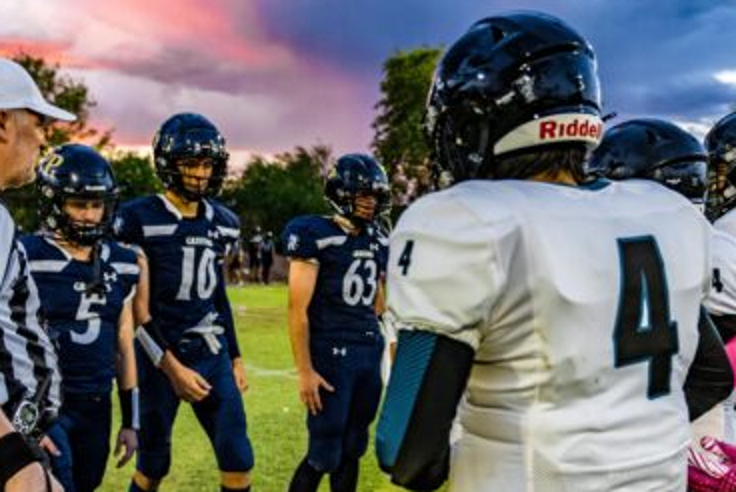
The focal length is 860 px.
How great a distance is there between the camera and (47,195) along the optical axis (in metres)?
4.11

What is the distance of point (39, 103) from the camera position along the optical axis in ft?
8.46

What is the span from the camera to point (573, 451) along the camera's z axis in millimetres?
1678

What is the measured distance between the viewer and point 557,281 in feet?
5.39

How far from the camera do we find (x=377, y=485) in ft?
22.5

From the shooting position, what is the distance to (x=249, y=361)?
13.0 m

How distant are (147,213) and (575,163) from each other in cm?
329

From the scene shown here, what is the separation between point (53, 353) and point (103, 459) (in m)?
1.78

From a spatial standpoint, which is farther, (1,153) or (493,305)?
(1,153)

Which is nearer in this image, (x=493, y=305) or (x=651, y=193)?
(x=493, y=305)

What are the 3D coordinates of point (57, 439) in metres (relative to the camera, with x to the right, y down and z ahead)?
(-1.41, 0.88, 3.82)

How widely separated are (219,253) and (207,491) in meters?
2.34

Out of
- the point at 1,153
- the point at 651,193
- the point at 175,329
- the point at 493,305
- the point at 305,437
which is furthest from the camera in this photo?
the point at 305,437

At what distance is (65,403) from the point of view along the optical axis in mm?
4114

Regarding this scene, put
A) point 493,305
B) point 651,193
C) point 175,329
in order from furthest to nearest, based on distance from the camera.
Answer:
point 175,329, point 651,193, point 493,305

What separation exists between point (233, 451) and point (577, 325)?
10.5 feet

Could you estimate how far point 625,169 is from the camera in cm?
303

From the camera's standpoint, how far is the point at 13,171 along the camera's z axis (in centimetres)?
255

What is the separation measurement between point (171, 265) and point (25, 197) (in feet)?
103

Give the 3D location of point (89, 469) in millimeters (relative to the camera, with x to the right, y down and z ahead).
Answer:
(-1391, 1113, 4187)

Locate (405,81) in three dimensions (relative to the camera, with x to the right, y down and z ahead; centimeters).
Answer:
(225, -991, 5315)

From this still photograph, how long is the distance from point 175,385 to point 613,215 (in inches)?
128

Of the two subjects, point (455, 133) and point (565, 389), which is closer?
point (565, 389)
